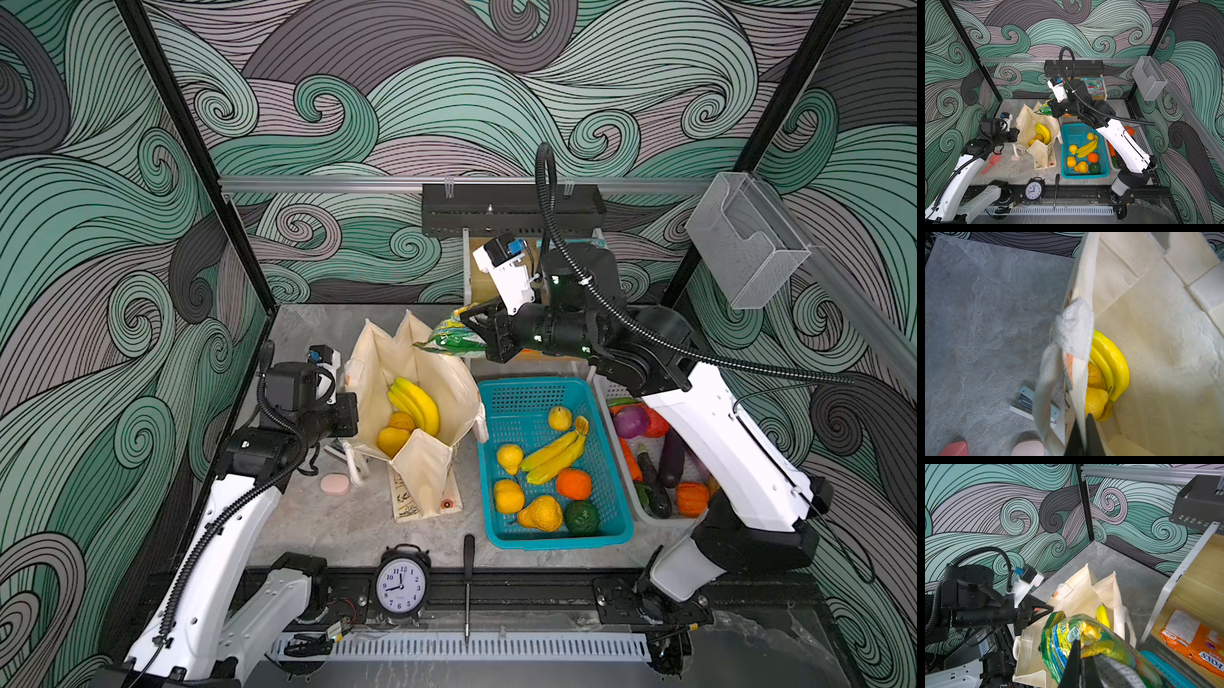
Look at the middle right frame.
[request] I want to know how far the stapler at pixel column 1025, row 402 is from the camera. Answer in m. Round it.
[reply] Roughly 0.28 m
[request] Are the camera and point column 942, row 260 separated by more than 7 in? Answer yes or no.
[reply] Yes
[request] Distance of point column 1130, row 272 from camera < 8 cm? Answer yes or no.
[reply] No
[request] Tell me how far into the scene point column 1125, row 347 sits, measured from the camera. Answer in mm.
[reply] Roughly 260 mm
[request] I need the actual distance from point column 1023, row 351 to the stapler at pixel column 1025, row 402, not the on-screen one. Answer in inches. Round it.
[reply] Roughly 5 in
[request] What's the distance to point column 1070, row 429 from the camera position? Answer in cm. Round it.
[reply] Roughly 8 cm
